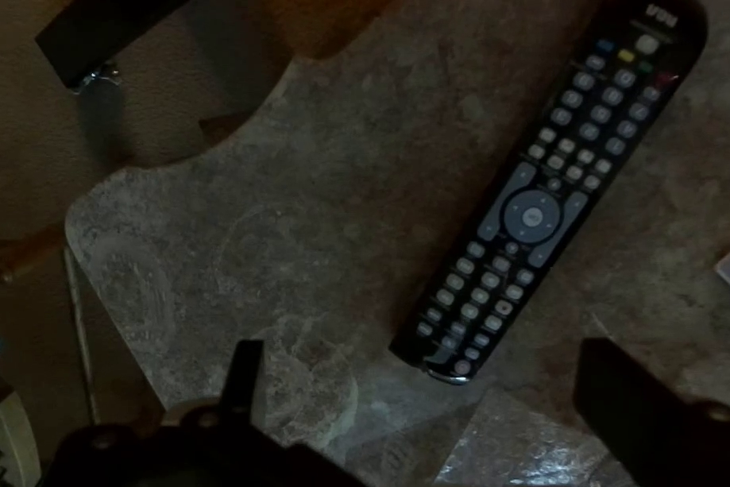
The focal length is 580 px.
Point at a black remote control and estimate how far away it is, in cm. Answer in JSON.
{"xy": [645, 38], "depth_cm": 24.4}
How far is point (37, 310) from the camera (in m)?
0.937
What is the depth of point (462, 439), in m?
0.349
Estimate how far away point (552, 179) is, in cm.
27.0
